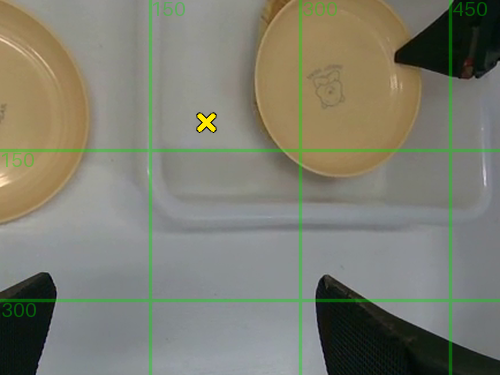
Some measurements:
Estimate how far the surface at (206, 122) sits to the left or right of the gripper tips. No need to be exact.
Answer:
1 cm to the right
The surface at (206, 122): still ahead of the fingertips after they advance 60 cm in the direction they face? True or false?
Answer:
False
